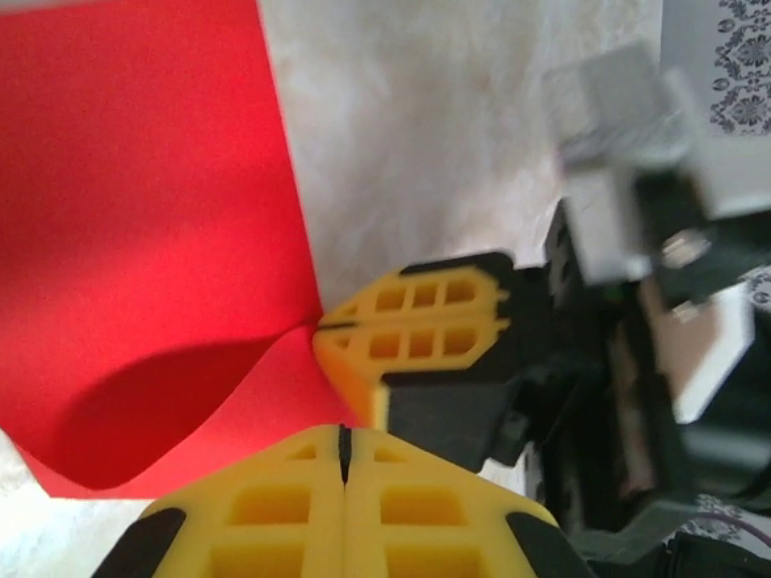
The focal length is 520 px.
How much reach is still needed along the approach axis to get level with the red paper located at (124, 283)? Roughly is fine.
I'd say 5 cm.
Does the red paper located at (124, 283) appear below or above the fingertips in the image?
The red paper located at (124, 283) appears above the fingertips in the image.
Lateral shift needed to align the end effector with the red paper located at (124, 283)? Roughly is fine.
It comes to 6 cm left.
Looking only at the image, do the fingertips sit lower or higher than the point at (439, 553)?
The fingertips are higher in the image.
